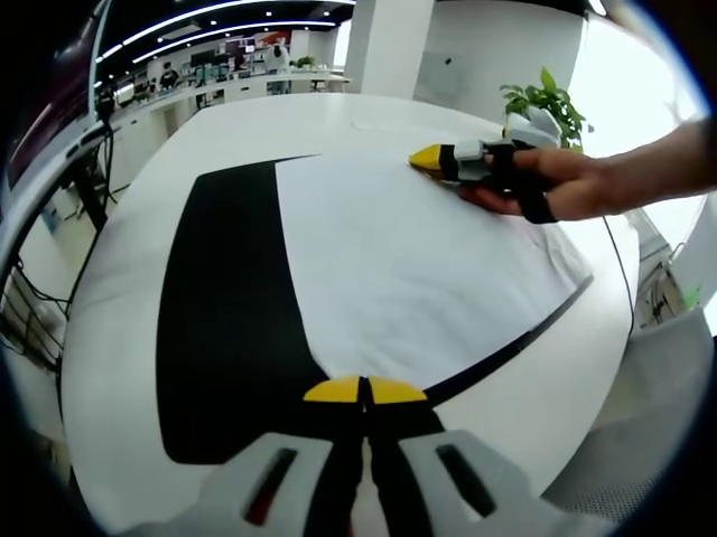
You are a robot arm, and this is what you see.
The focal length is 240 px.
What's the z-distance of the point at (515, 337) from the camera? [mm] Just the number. 144
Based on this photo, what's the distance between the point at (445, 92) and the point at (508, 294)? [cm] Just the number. 344.6
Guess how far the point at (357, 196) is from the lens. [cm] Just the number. 23.4
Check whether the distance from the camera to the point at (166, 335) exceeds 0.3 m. Nope.
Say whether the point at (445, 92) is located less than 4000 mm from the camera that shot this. Yep.
